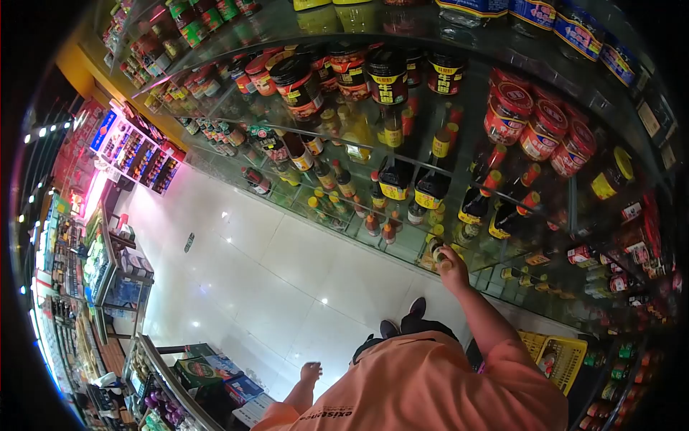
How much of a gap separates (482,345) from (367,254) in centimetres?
118.3

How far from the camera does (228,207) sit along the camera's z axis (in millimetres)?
2127

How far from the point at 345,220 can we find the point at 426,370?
116.8cm

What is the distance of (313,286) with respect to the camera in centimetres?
164.0

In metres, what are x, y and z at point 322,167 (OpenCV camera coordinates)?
(-0.122, -0.213, 0.875)

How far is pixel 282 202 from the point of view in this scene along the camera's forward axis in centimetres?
160.0

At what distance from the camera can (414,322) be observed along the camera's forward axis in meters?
1.36

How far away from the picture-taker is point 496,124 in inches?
10.16

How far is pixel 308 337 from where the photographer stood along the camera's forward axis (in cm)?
159.6

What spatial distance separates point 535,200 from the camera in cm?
33.2

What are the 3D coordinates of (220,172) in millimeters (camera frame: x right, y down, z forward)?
(-1299, -459, 1849)

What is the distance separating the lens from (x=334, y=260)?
5.379 ft

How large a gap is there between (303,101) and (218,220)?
230.5 cm

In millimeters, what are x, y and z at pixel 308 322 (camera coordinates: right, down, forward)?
(-359, 841, 1633)

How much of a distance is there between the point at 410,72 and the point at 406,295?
1.45 metres

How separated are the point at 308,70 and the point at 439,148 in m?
0.27

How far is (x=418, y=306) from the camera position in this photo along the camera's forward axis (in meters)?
1.44
